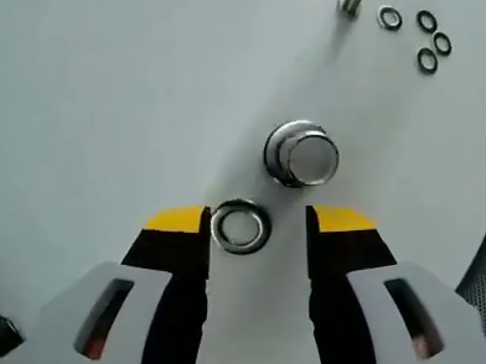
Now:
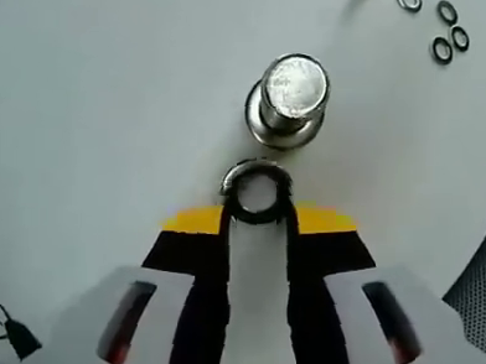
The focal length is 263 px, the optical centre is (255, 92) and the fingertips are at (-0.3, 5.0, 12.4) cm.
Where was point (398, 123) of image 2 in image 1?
[395, 137]
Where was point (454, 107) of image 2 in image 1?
[444, 110]
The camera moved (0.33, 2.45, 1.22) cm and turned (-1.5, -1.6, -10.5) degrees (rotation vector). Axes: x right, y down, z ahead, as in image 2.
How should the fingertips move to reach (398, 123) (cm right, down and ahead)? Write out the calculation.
In image 1: (395, 137)
Lens distortion: too large to triangulate
Depth by eye ≈ 13.6 cm
Right of the camera ≈ 8.3 cm
Down from the camera ≈ 1.8 cm
Offset = (right, down, depth) - fingertips = (8.3, 1.8, 13.6) - (-0.3, 5.0, 12.4) = (8.6, -3.2, 1.2) cm
Is that point where the fingertips would close? no
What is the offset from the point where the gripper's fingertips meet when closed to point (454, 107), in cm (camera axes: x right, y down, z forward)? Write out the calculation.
In image 1: (444, 110)
Lens distortion: too large to triangulate
Depth by eye ≈ 13.5 cm
Right of the camera ≈ 12.9 cm
Down from the camera ≈ 1.0 cm
Offset = (right, down, depth) - fingertips = (12.9, 1.0, 13.5) - (-0.3, 5.0, 12.4) = (13.2, -4.0, 1.1) cm
Is that point where the fingertips would close? no
